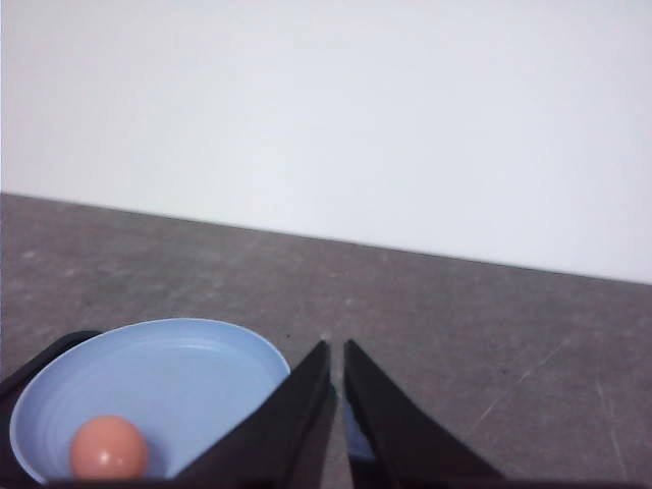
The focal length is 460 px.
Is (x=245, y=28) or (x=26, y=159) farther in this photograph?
(x=26, y=159)

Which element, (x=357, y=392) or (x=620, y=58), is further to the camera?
(x=620, y=58)

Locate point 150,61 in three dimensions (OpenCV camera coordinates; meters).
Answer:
(-0.271, -0.267, 0.680)

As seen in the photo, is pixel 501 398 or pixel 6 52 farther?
pixel 6 52

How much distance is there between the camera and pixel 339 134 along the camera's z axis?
0.685m

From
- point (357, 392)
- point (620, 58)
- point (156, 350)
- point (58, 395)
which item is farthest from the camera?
point (620, 58)

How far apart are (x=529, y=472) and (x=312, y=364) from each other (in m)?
0.328

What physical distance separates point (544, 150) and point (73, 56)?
70.3 centimetres

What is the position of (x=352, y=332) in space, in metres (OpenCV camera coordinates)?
(0.020, 0.098, 0.507)

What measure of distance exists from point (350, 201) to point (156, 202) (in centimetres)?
32.3

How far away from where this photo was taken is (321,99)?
0.669 meters

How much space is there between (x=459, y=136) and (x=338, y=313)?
0.319 meters

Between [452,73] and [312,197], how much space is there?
270mm

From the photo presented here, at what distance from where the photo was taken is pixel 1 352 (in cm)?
42.0

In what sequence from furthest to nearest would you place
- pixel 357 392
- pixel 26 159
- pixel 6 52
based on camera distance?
pixel 26 159 → pixel 6 52 → pixel 357 392

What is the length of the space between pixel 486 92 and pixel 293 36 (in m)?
0.277

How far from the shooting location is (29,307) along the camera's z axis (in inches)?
19.26

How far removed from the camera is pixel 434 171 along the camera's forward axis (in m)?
0.689

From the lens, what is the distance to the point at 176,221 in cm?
75.2

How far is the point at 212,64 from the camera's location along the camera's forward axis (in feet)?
2.198

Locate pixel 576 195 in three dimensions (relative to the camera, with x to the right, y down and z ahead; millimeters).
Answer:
(352, -71, 677)

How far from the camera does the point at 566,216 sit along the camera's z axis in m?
0.690

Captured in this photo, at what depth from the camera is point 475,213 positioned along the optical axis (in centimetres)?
70.5
